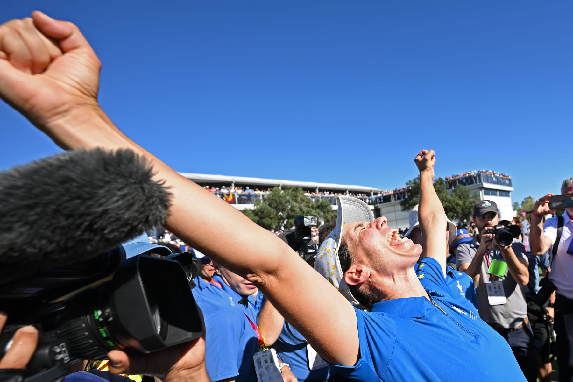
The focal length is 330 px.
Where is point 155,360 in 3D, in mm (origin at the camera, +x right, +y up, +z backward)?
(-408, -528, -1036)

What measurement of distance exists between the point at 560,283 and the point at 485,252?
73cm

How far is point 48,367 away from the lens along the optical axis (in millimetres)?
721

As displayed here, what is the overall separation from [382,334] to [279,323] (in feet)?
5.12

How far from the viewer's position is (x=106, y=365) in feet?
8.35

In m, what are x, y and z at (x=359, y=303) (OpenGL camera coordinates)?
(0.45, -0.70, -2.07)

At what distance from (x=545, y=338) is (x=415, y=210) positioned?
2514mm

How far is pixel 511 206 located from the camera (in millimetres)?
49188

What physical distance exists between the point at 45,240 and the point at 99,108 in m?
0.39

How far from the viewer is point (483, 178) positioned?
4266 cm

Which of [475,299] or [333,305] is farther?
[475,299]

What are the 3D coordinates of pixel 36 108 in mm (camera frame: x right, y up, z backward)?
(-522, 173, -694)

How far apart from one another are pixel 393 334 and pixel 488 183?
49.5 meters

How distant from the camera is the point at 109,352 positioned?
33.7 inches

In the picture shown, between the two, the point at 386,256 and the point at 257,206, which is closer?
the point at 386,256

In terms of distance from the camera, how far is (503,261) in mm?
3842

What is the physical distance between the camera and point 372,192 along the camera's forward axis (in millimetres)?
69688

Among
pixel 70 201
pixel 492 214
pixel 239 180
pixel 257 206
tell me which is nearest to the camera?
pixel 70 201

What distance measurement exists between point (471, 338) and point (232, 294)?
1.86 metres

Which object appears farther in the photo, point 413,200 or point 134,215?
point 413,200

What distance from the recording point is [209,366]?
2084 millimetres

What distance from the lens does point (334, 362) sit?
1310 millimetres

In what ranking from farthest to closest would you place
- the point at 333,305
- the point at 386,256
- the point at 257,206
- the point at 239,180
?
the point at 239,180 > the point at 257,206 > the point at 386,256 > the point at 333,305
